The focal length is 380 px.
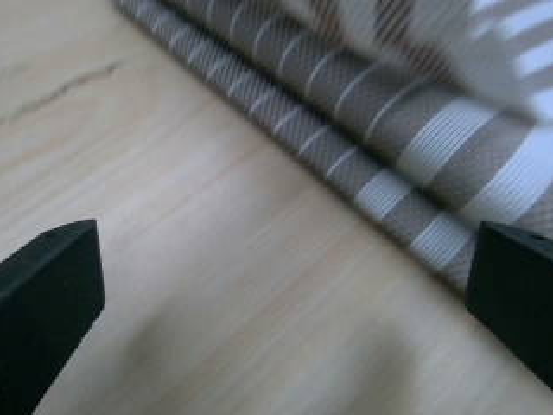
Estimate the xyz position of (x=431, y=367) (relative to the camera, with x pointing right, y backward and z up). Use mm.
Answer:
(45, -112, -47)

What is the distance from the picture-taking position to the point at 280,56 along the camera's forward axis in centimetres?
13.0

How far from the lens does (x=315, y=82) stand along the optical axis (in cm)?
12.6

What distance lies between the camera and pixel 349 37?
119 mm

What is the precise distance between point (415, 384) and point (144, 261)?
89 mm

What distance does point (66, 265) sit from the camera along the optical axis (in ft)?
0.234

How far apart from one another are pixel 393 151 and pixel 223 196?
0.058 metres

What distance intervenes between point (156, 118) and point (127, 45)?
0.152 feet

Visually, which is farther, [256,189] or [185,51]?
[185,51]

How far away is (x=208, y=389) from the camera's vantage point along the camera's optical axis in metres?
0.102

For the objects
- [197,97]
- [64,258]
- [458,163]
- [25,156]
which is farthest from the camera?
[197,97]

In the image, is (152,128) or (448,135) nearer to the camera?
(448,135)

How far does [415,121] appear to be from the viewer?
114mm

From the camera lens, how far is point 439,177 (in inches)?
4.47

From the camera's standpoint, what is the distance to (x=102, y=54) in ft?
0.528

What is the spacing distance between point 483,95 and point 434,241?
0.045 metres

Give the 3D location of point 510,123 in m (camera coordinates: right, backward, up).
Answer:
(0.068, -0.113, 0.024)

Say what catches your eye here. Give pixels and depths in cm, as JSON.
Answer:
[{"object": "table", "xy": [170, 260], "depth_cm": 11.9}]
